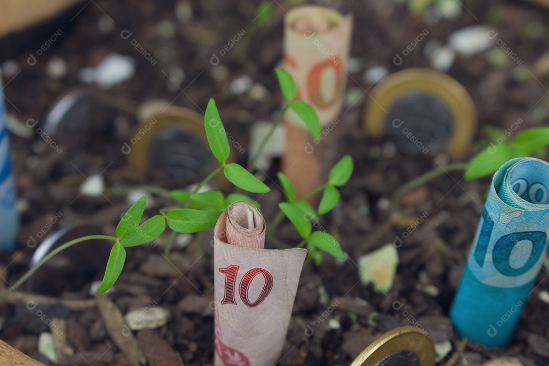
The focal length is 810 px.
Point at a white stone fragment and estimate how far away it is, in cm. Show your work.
Location: (379, 268)
Edges: (374, 290), (389, 243)
Apparent size = sqrt((389 - 374)**2 + (290 - 243)**2) = 49 px
Real size ~ 1.1 cm
Distance from the camera = focal length * real size / apparent size = 810 * 1.1 / 49 = 18.2 cm
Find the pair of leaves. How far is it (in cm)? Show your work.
Location: (130, 239)
Edges: (98, 291), (145, 198)
Apparent size = sqrt((145 - 98)**2 + (291 - 198)**2) = 104 px
Real size ~ 1.8 cm
Distance from the camera = focal length * real size / apparent size = 810 * 1.8 / 104 = 14.0 cm
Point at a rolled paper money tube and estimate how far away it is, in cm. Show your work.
Location: (314, 88)
Edges: (306, 191), (321, 7)
Apparent size = sqrt((321 - 306)**2 + (191 - 7)**2) = 185 px
Real size ~ 4.2 cm
Distance from the camera = focal length * real size / apparent size = 810 * 4.2 / 185 = 18.4 cm
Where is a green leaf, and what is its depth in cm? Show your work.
Location: (216, 133)
Edges: (210, 99), (223, 163)
Apparent size = sqrt((223 - 210)**2 + (163 - 99)**2) = 65 px
Real size ~ 1.2 cm
Distance from the camera = focal length * real size / apparent size = 810 * 1.2 / 65 = 15.0 cm
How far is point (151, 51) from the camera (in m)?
0.244
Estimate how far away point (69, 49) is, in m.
0.244
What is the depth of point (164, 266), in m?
0.178
